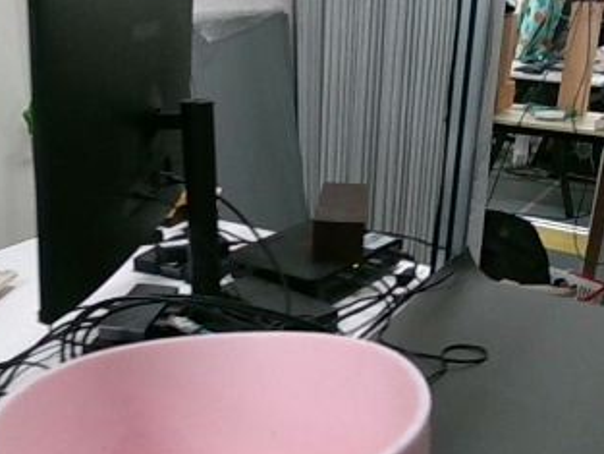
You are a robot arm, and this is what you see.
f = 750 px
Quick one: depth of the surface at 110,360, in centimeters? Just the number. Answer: 14
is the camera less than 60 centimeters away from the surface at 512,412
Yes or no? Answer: No
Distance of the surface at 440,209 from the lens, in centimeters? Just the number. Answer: 128
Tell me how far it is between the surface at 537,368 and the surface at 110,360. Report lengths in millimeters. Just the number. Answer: 909
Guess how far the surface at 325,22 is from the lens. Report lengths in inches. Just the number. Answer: 100
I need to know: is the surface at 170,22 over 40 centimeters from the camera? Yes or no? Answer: Yes
